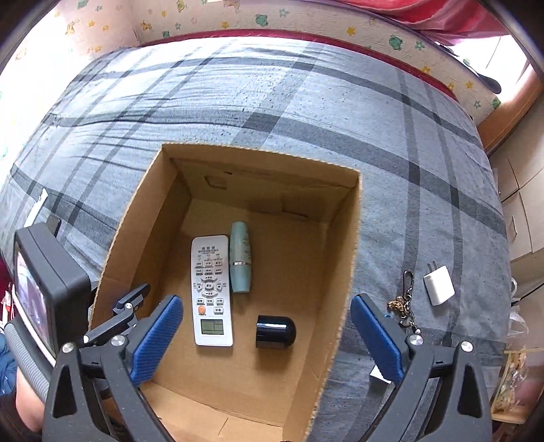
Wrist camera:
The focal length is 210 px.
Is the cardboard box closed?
No, the cardboard box is open at the top.
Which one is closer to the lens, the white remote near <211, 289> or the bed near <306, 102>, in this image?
Between the white remote near <211, 289> and the bed near <306, 102>, the lens is nearest to the white remote.
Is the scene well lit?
Yes, the scene is bright enough to see the objects clearly.
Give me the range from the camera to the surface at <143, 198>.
The surface at <143, 198> is at a depth of 192 millimeters.
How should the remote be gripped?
Gently by its long sides
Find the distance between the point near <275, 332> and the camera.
From the lens, the point near <275, 332> is about 200 millimeters away.
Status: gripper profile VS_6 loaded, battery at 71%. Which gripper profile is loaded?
VS_6
